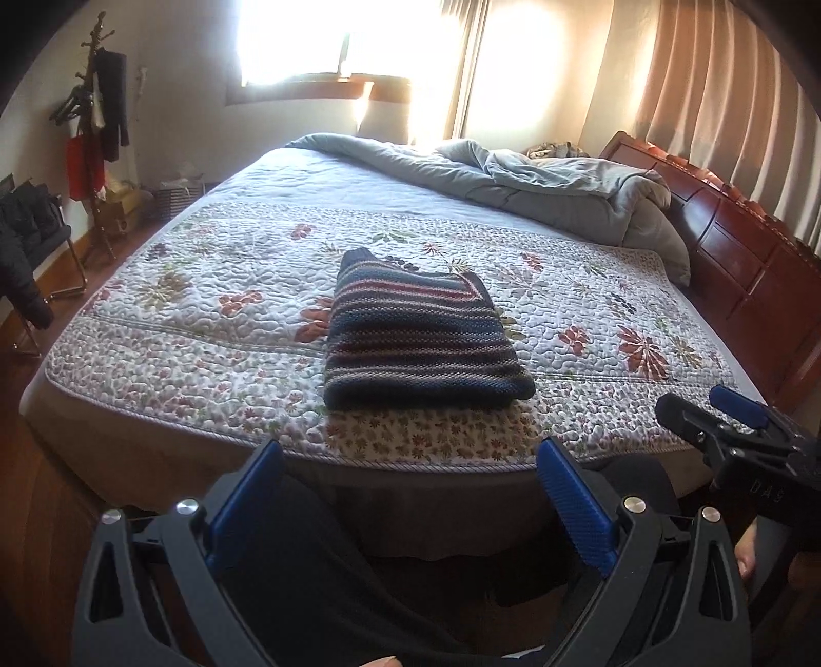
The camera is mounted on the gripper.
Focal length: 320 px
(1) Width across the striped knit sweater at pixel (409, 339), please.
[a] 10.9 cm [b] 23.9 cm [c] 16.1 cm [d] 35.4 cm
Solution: b
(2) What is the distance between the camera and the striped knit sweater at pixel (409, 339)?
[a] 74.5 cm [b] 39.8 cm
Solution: b
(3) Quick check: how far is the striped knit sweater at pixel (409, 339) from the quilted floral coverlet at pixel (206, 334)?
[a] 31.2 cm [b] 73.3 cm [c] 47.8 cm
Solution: a
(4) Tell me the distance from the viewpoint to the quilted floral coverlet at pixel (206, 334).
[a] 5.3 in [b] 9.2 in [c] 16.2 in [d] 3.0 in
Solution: c
